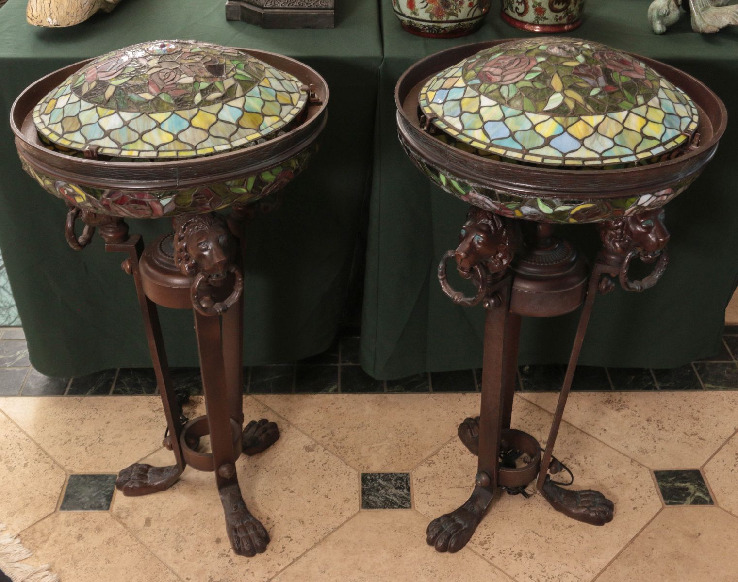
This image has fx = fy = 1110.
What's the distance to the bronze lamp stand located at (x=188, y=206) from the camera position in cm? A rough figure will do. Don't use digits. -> one hundred eighty-seven centimetres
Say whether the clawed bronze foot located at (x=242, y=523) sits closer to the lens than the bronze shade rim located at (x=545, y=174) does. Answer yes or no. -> no
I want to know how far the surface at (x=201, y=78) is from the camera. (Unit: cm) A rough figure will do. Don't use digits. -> one hundred ninety-three centimetres
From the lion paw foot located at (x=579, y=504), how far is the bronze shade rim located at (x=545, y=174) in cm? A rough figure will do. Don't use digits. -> ninety-five centimetres
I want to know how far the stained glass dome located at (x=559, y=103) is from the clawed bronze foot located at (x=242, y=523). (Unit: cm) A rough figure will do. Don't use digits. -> one hundred fourteen centimetres
